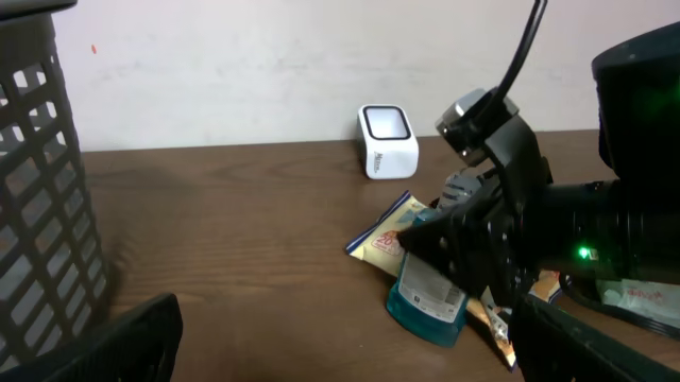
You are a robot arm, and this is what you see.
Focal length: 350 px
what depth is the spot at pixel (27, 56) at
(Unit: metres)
About 0.196 meters from the camera.

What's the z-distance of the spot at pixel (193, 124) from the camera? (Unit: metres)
The camera is 0.604 meters from the spot at pixel (193, 124).

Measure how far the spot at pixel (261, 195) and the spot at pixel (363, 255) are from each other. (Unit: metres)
Close to 0.191 meters.

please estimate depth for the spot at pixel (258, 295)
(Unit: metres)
The spot at pixel (258, 295) sits about 0.366 meters away.

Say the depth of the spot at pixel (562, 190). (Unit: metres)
0.208 meters.

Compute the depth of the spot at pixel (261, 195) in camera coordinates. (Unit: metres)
About 0.514 meters.

